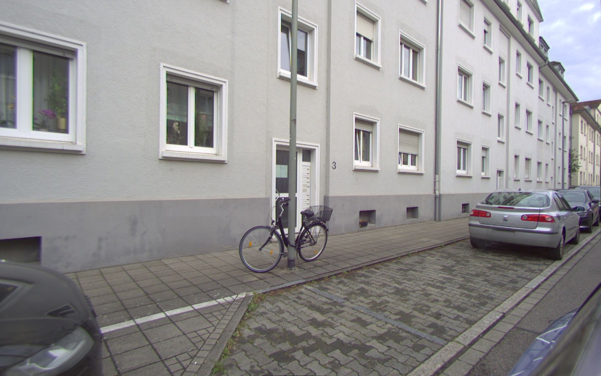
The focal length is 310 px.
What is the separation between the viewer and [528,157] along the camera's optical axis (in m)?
21.1

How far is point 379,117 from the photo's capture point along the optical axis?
383 inches

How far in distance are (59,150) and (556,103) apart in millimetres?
35429

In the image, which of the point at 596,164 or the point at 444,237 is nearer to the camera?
the point at 444,237

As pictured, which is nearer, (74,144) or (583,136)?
(74,144)

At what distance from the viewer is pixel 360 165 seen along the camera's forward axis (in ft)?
29.5

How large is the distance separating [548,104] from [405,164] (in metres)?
21.9

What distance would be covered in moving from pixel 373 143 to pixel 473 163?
23.7 ft

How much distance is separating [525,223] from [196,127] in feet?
22.9

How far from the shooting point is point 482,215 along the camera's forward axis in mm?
6994

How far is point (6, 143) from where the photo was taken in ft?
13.4

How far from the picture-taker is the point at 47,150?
4422 mm

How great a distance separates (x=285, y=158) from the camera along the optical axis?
302 inches

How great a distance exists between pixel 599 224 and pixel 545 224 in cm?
919

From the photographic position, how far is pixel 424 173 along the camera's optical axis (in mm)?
11670

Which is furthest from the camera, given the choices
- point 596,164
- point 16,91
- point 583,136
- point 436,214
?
point 596,164

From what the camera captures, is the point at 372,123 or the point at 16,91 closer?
the point at 16,91

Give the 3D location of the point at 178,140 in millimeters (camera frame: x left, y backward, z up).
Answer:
(2278, -6020, 824)

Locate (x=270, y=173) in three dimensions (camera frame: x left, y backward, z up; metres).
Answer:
(0.60, -7.16, 0.24)

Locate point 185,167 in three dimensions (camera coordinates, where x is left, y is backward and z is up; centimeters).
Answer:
(205, -574, 30)

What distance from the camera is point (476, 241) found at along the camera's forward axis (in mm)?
7519

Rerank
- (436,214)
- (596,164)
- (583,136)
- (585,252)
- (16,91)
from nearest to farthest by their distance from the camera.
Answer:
(16,91) → (585,252) → (436,214) → (583,136) → (596,164)

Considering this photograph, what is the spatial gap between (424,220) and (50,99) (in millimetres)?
11152
